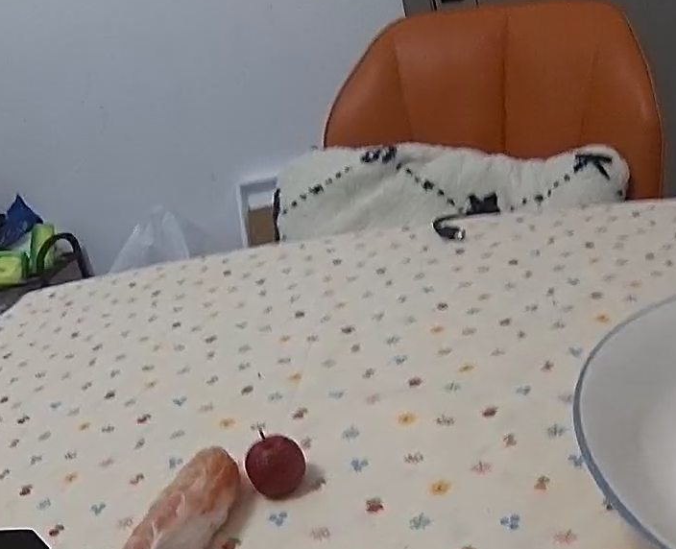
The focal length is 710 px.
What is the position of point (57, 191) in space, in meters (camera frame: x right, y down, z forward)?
(-0.788, -0.257, 1.920)

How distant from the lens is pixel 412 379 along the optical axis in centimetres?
33.7

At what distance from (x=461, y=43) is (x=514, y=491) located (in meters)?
0.837

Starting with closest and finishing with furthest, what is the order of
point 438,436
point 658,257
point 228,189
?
point 438,436
point 658,257
point 228,189

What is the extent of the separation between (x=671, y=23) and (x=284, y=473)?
64.62 inches

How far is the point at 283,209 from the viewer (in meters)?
0.966

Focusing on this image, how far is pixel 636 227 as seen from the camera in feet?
1.544

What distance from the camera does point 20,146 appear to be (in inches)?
74.07

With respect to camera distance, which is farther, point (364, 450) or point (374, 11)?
point (374, 11)

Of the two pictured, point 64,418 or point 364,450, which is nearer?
point 364,450

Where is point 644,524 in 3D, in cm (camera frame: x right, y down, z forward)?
(8.2, 6.4, 17.0)

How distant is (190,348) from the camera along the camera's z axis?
0.428 m

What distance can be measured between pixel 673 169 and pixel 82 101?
5.021 feet

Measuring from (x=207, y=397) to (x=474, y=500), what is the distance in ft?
0.543

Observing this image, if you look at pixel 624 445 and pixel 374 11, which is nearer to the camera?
pixel 624 445

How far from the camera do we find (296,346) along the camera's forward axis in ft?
1.307

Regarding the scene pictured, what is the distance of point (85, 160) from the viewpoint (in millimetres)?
1874

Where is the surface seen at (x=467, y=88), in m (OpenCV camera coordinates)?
(0.176, -0.263, 0.968)

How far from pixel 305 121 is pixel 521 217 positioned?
129.2cm

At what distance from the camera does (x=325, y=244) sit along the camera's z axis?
55.6 centimetres

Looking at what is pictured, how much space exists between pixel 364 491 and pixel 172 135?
1.675 meters

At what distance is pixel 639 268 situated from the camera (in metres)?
0.408

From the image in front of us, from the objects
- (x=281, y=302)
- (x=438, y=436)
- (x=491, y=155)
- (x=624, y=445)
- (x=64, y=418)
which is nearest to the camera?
(x=624, y=445)
